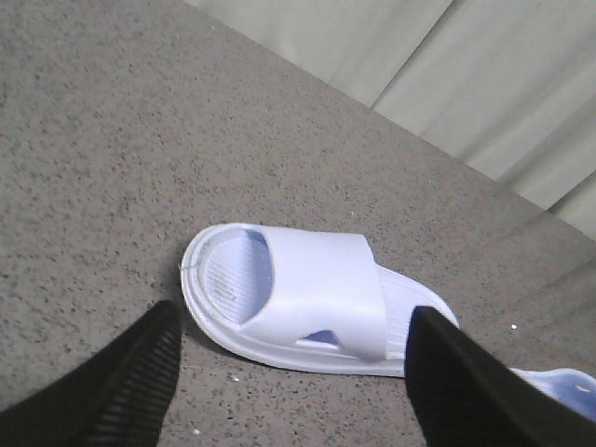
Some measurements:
Operator: How far does the slipper near (291, 298) lie from the point of view of this shot? A rough figure will do. Reply in plain English.
Robot: Around 11 inches.
Operator: Does the slipper near (291, 298) have a width larger than 2 inches?
Robot: yes
